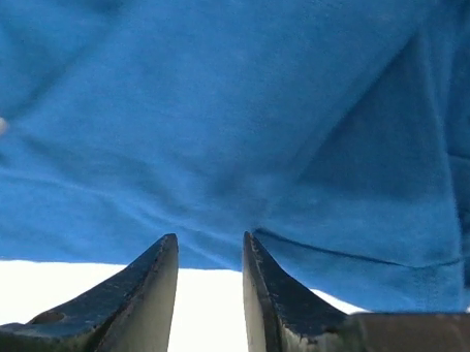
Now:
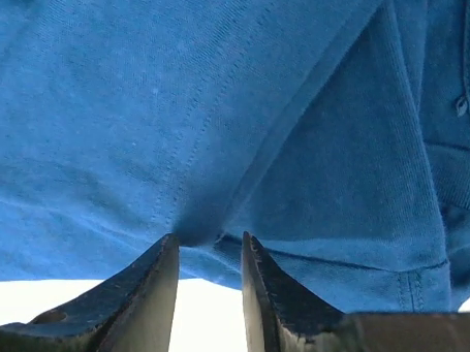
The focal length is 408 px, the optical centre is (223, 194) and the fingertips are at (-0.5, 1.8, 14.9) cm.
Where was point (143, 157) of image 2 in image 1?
[192, 151]
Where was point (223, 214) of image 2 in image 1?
[260, 206]
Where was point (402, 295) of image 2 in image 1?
[418, 289]
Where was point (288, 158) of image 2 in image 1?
[323, 159]
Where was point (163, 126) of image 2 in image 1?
[215, 124]
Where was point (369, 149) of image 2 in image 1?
[395, 154]
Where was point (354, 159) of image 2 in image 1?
[381, 163]
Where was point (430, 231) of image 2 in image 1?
[446, 231]
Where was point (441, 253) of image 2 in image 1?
[456, 252]
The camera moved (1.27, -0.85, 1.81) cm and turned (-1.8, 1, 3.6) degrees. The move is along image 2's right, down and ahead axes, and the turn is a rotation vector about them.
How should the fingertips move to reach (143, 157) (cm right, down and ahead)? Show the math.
Match in image 1: (192, 151)
Lens distortion: small
Without the rotation = (192, 151) rotated by (1.8, -1, -3.6) degrees = (182, 140)
Shift in x = 182 − 143 = 39 px
Pixels from centre = 182 − 223 = -41 px
Depth = (focal length × move right − pixels from centre × move ahead) / shift = (408 × 1.27 − (-41) × 1.81) / 39 = (518.16 − (-74.21)) / 39 = 592.37 / 39 = 15.2 cm
Right of the camera = (x − centre x) × depth / focal length = (143 − 223) × 15.2 / 408 = -3.0 cm
Down from the camera = (y − centre y) × depth / focal length = (157 − 194) × 15.2 / 408 = -1.4 cm
From the fingertips = (right, down, depth) − fingertips = (-3.0, -1.4, 15.2) − (-0.5, 1.8, 14.9) = (-2.5, -3.2, 0.3) cm
If I closed now, would that point be between the fingertips? no
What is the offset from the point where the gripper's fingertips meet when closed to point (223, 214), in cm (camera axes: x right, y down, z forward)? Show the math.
Match in image 1: (260, 206)
Lens distortion: small
Without the rotation = (260, 206) rotated by (1.8, -1, -3.6) degrees = (253, 191)
Shift in x = 253 − 223 = 30 px
Pixels from centre = 253 − 223 = 30 px
Depth = (focal length × move right − pixels from centre × move ahead) / shift = (408 × 1.27 − 30 × 1.81) / 30 = (518.16 − 54.3) / 30 = 463.86 / 30 = 15.5 cm
Right of the camera = (x − centre x) × depth / focal length = (223 − 223) × 15.5 / 408 = 0.0 cm
Down from the camera = (y − centre y) × depth / focal length = (214 − 194) × 15.5 / 408 = 0.8 cm
From the fingertips = (right, down, depth) − fingertips = (0.0, 0.8, 15.5) − (-0.5, 1.8, 14.9) = (0.5, -1.0, 0.6) cm
If I closed now, would that point be between the fingertips? maybe
